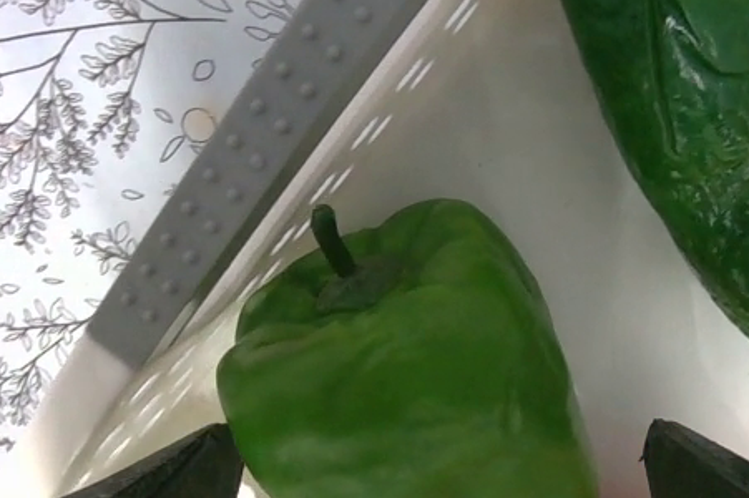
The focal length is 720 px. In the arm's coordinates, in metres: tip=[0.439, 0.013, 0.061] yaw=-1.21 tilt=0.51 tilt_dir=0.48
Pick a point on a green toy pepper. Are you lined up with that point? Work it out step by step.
Green toy pepper: at (401, 412)
Going straight down, the gripper lands at: (441, 438)
Offset right in the picture ≈ -0.007 m
Offset up in the picture ≈ 0.010 m
Picture right, in the arm's axes = (cos(yaw), sin(yaw)) = (cos(-1.21), sin(-1.21)) = (0.353, -0.936)
Picture up, in the arm's axes = (-sin(yaw), cos(yaw)) = (0.936, 0.353)
Move = offset right × picture right + offset up × picture up = -0.007 × (0.353, -0.936) + 0.010 × (0.936, 0.353) = (0.007, 0.010) m
Goal = tip + move = (0.439, 0.013) + (0.007, 0.010) = (0.446, 0.023) m
Length of the move = √(0.007² + 0.010²) = 0.012 m
Lined up (within 0.02 m)? 0.012 < 0.02, so yes
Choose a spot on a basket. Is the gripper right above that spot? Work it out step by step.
Basket: at (440, 125)
Going straight down, the gripper lands at: (441, 438)
Offset right in the picture ≈ -0.003 m
Offset up in the picture ≈ 0.059 m
Picture right, in the arm's axes = (cos(yaw), sin(yaw)) = (cos(-1.21), sin(-1.21)) = (0.353, -0.936)
Picture up, in the arm's axes = (-sin(yaw), cos(yaw)) = (0.936, 0.353)
Move = offset right × picture right + offset up × picture up = -0.003 × (0.353, -0.936) + 0.059 × (0.936, 0.353) = (0.054, 0.024) m
Goal = tip + move = (0.439, 0.013) + (0.054, 0.024) = (0.493, 0.037) m
Length of the move = √(0.054² + 0.024²) = 0.059 m
Lined up (within 0.02 m)? 0.059 ≥ 0.02, so no
